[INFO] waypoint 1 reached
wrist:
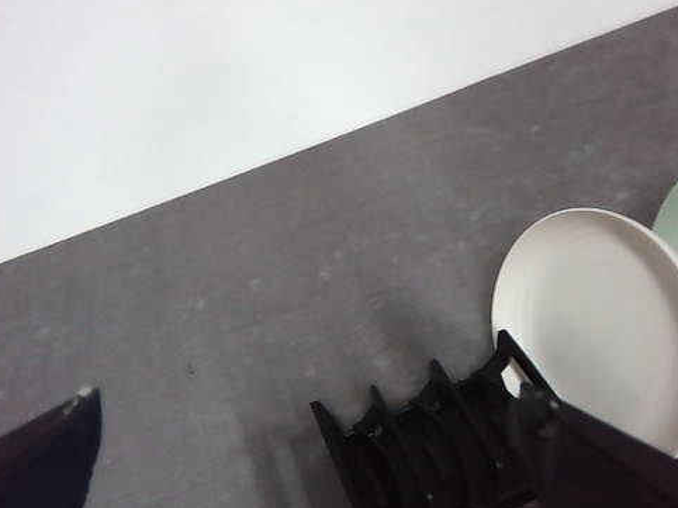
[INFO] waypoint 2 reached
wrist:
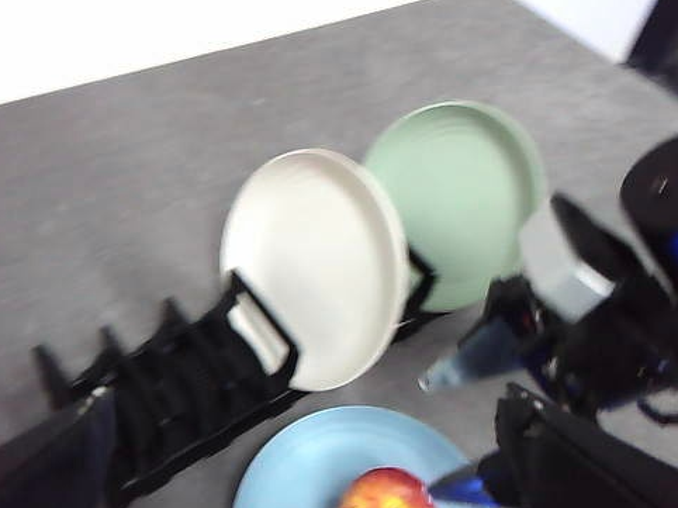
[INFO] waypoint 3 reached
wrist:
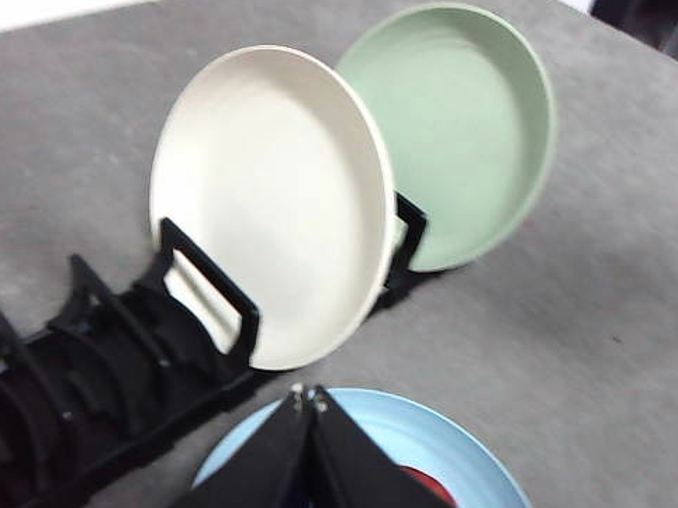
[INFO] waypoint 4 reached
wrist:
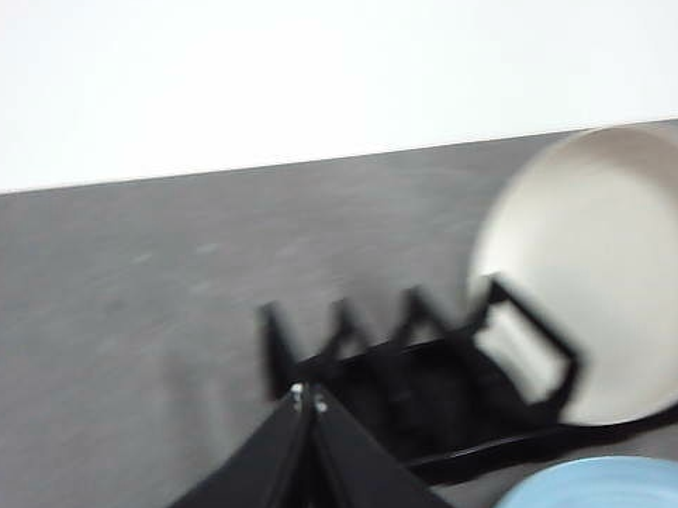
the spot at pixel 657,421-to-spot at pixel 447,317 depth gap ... 118 mm
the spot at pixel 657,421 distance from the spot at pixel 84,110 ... 674 mm
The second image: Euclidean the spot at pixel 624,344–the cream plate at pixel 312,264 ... 300 mm
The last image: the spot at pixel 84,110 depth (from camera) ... 761 mm
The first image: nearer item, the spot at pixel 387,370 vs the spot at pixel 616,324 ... the spot at pixel 616,324
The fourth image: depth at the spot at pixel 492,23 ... 884 mm
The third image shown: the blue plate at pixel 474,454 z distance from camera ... 402 mm
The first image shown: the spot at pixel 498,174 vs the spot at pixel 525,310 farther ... the spot at pixel 498,174
